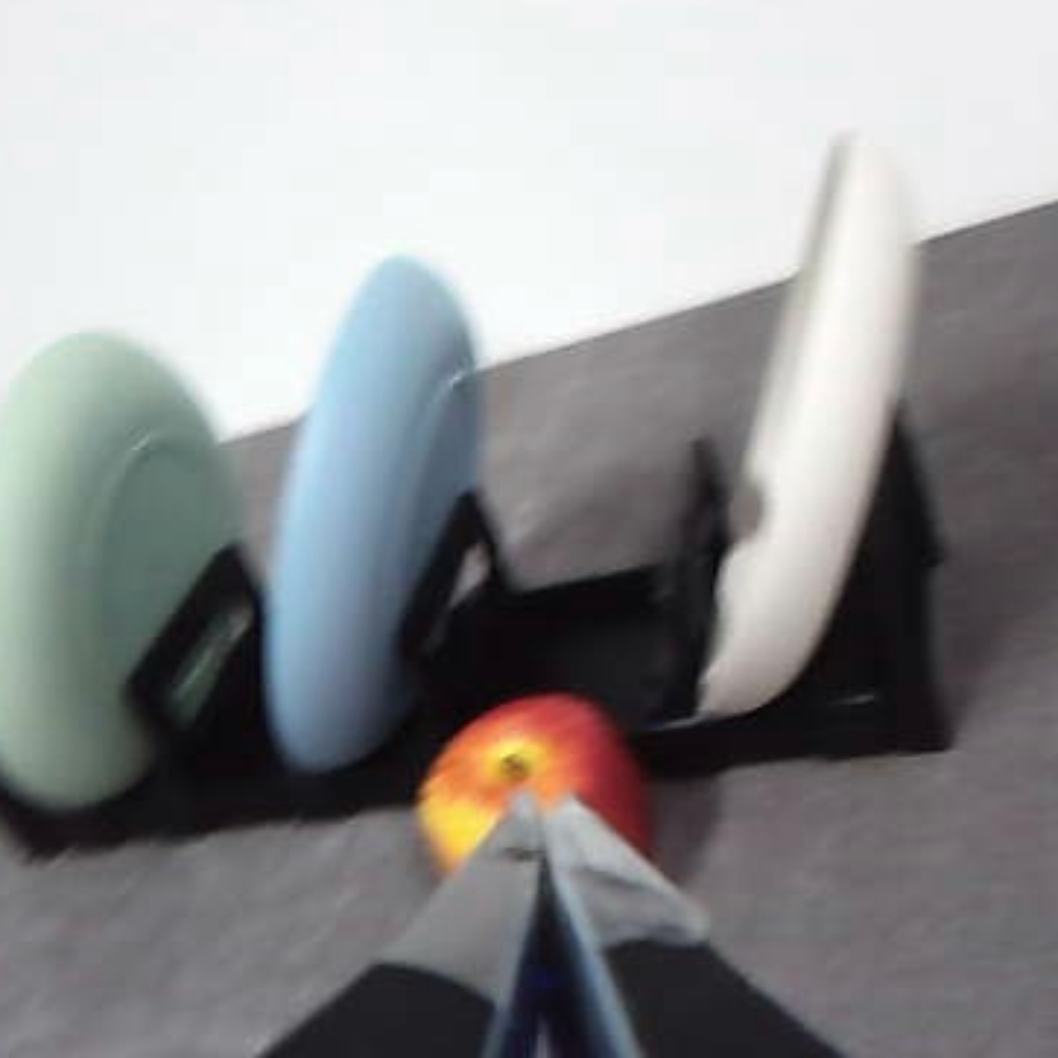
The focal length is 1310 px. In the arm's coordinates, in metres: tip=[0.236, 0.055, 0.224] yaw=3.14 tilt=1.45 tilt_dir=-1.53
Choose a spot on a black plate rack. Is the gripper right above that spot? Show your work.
Black plate rack: pixel (875, 682)
Spot straight below the gripper: below the picture
Error right in the picture ≈ 0.057 m
Error up in the picture ≈ 0.261 m
Picture right, in the arm's axes = (cos(yaw), sin(yaw)) = (cos(3.14), sin(3.14)) = (-1.000, 0.002)
Picture up, in the arm's axes = (-sin(yaw), cos(yaw)) = (-0.002, -1.000)
Move = error right × picture right + error up × picture up = 0.057 × (-1.000, 0.002) + 0.261 × (-0.002, -1.000) = (-0.058, -0.261) m
New position = tip + move = (0.236, 0.055) + (-0.058, -0.261) = (0.178, -0.206) m
Length of the move = √((-0.058)² + (-0.261)²) = 0.267 m
Lined up (within 0.02 m)? 0.267 ≥ 0.02, so no
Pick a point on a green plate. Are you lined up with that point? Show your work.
Green plate: pixel (89, 562)
Spot straight below the gripper: below the picture
Error right in the picture ≈ -0.198 m
Error up in the picture ≈ 0.319 m
Picture right, in the arm's axes = (cos(yaw), sin(yaw)) = (cos(3.14), sin(3.14)) = (-1.000, 0.002)
Picture up, in the arm's axes = (-sin(yaw), cos(yaw)) = (-0.002, -1.000)
Move = error right × picture right + error up × picture up = -0.198 × (-1.000, 0.002) + 0.319 × (-0.002, -1.000) = (0.197, -0.319) m
New position = tip + move = (0.236, 0.055) + (0.197, -0.319) = (0.433, -0.264) m
Length of the move = √(0.197² + (-0.319)²) = 0.375 m
Lined up (within 0.02 m)? 0.375 ≥ 0.02, so no
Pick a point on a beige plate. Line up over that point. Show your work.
Beige plate: pixel (816, 460)
Spot straight below the gripper: below the picture
Error right in the picture ≈ 0.053 m
Error up in the picture ≈ 0.217 m
Picture right, in the arm's axes = (cos(yaw), sin(yaw)) = (cos(3.14), sin(3.14)) = (-1.000, 0.002)
Picture up, in the arm's axes = (-sin(yaw), cos(yaw)) = (-0.002, -1.000)
Move = error right × picture right + error up × picture up = 0.053 × (-1.000, 0.002) + 0.217 × (-0.002, -1.000) = (-0.053, -0.217) m
New position = tip + move = (0.236, 0.055) + (-0.053, -0.217) = (0.183, -0.162) m
Length of the move = √((-0.053)² + (-0.217)²) = 0.223 m
Lined up before the move (within 0.02 m)? 0.223 ≥ 0.02, so no
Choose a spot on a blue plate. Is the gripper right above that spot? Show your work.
Blue plate: pixel (372, 547)
Spot straight below the gripper: below the picture
Error right in the picture ≈ -0.083 m
Error up in the picture ≈ 0.268 m
Picture right, in the arm's axes = (cos(yaw), sin(yaw)) = (cos(3.14), sin(3.14)) = (-1.000, 0.002)
Picture up, in the arm's axes = (-sin(yaw), cos(yaw)) = (-0.002, -1.000)
Move = error right × picture right + error up × picture up = -0.083 × (-1.000, 0.002) + 0.268 × (-0.002, -1.000) = (0.082, -0.268) m
New position = tip + move = (0.236, 0.055) + (0.082, -0.268) = (0.318, -0.213) m
Length of the move = √(0.082² + (-0.268)²) = 0.280 m
Lined up (within 0.02 m)? 0.280 ≥ 0.02, so no
